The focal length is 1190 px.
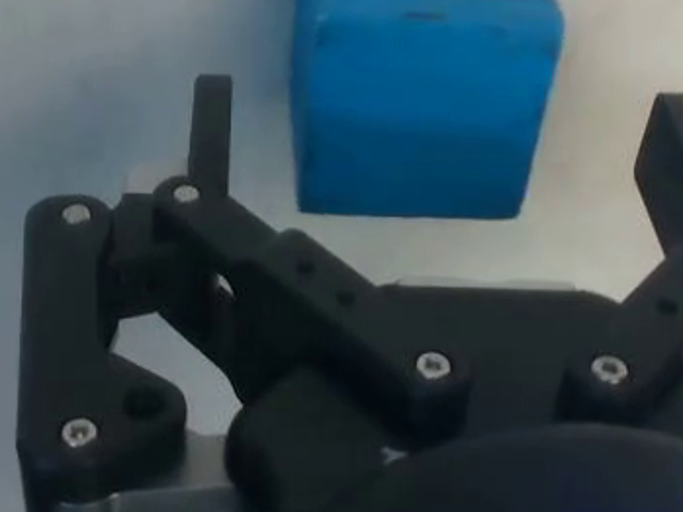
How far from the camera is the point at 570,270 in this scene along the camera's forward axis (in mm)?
345

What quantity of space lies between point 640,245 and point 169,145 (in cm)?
13.6

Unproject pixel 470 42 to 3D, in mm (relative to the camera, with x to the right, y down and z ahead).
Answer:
(25, -42, 233)

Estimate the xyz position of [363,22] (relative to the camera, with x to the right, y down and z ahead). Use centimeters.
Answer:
(0.4, -4.5, 23.0)

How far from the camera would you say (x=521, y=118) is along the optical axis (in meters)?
0.244

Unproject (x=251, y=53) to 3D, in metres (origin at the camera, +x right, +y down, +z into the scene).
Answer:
(-0.022, -0.049, 0.290)

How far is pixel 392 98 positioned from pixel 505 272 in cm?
11.6

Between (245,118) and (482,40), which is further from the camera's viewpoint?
(245,118)

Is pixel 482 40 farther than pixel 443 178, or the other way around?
pixel 443 178

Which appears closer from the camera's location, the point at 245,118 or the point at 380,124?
the point at 380,124

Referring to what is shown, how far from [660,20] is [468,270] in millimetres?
88

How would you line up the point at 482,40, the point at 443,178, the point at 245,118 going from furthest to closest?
the point at 245,118
the point at 443,178
the point at 482,40

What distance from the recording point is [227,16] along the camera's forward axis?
0.927 ft

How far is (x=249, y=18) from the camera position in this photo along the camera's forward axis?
0.283 m

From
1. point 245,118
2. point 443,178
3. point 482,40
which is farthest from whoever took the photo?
point 245,118

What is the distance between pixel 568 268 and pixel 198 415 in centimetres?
12.3

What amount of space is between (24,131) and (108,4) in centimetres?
4.3

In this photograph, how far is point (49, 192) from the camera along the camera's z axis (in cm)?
31.2

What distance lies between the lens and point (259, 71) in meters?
0.293

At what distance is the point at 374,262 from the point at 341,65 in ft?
0.361

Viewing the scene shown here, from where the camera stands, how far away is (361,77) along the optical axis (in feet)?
0.774

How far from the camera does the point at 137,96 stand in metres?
0.295

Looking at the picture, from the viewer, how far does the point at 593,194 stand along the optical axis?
326 mm
